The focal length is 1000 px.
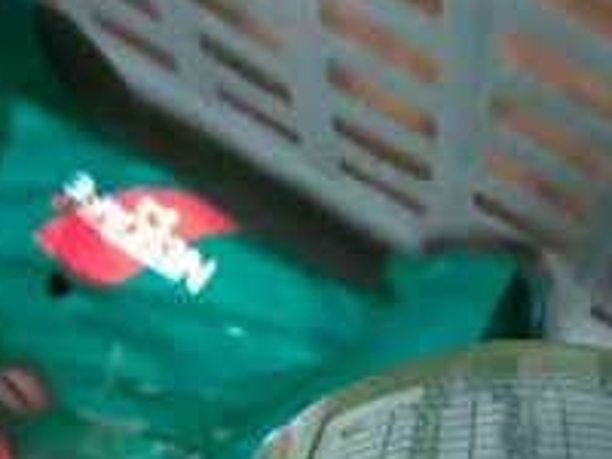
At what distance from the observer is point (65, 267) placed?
0.233 meters

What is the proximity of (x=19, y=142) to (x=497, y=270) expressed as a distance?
0.369 feet

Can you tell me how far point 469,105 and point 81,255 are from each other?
0.318ft

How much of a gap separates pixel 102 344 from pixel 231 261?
0.113 ft

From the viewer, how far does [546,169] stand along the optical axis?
0.616 ft

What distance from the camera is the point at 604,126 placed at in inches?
6.40

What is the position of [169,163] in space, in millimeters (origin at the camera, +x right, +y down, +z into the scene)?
(-31, -15, 258)

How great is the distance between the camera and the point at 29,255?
0.765 ft

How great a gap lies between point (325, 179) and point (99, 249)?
59 millimetres

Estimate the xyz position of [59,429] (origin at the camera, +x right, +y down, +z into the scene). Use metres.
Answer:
(-0.047, 0.040, 0.212)

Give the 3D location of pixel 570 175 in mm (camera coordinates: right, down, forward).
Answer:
(49, -11, 184)

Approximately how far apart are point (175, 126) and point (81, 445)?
94mm

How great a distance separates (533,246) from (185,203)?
0.273 feet

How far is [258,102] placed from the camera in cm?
24.9

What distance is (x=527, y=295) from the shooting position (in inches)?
8.81

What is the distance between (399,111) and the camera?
0.206 metres

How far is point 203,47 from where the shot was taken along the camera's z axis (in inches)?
9.45

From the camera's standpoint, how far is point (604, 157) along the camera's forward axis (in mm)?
171
